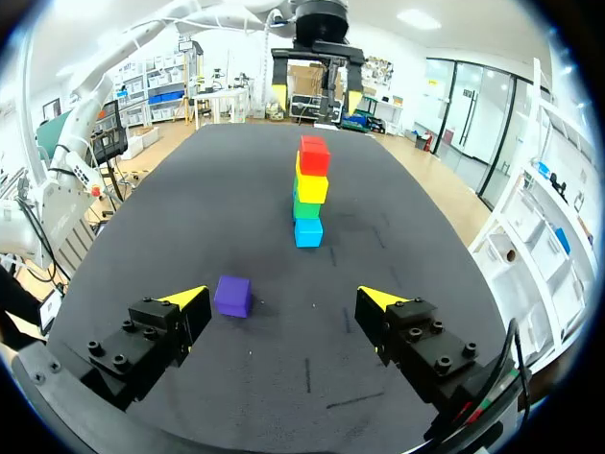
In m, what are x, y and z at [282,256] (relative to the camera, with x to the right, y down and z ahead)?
(-0.025, 0.038, 0.255)

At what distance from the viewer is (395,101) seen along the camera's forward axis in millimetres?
3834

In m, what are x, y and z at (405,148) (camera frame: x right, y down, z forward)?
(2.099, -1.550, 3.483)

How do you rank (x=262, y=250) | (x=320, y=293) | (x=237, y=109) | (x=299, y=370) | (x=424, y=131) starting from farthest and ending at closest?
(x=424, y=131) → (x=237, y=109) → (x=262, y=250) → (x=320, y=293) → (x=299, y=370)

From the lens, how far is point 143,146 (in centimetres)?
214.7

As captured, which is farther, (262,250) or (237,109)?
(237,109)

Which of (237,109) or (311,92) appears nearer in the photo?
(237,109)

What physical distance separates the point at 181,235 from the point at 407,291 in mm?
320

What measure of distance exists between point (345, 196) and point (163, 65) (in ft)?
15.80

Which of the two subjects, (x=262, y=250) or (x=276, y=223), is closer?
(x=262, y=250)

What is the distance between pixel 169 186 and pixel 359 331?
40.2 cm

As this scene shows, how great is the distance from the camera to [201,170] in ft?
1.27

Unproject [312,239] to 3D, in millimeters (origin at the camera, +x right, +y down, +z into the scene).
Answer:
(13, 16, 260)

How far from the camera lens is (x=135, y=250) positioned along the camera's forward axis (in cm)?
21.4

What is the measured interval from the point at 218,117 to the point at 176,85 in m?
2.06

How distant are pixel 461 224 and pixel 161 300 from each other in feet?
8.58

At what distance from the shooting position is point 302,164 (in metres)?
0.22

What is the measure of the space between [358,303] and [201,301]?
8.4 cm

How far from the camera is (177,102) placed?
311.5cm

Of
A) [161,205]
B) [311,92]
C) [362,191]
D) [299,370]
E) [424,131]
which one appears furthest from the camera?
[424,131]

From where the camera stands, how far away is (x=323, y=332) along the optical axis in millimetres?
187

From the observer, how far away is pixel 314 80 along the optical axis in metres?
3.07

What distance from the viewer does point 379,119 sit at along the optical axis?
392.5 cm
